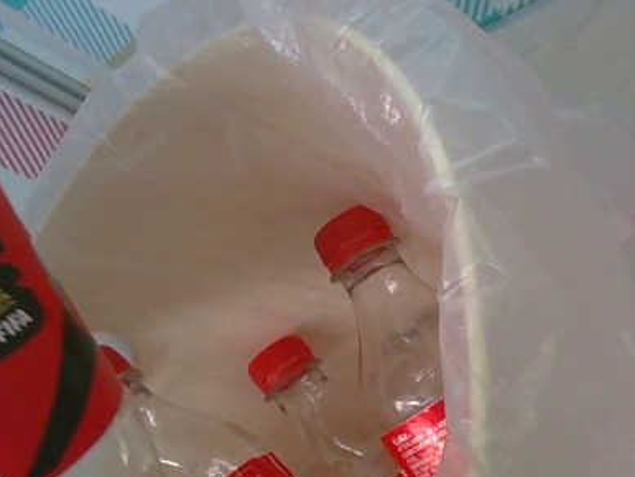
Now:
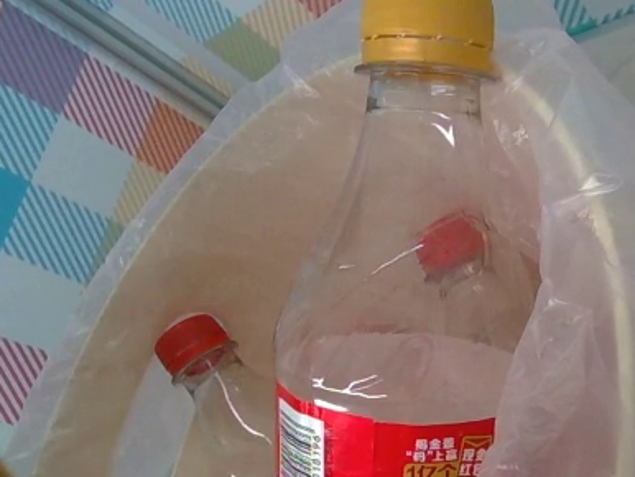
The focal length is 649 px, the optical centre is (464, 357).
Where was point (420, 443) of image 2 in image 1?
moved
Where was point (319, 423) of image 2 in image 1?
moved
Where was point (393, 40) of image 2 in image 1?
moved
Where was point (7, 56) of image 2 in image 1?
out of view
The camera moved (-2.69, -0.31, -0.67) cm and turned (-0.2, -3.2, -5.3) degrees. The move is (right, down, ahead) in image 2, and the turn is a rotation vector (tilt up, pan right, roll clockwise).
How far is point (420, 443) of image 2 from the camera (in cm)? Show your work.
Same point in image 1: it moved, so can't triangulate
Estimated depth ≈ 13.7 cm
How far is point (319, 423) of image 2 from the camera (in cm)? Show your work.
Same point in image 1: it moved, so can't triangulate
Estimated depth ≈ 14.2 cm
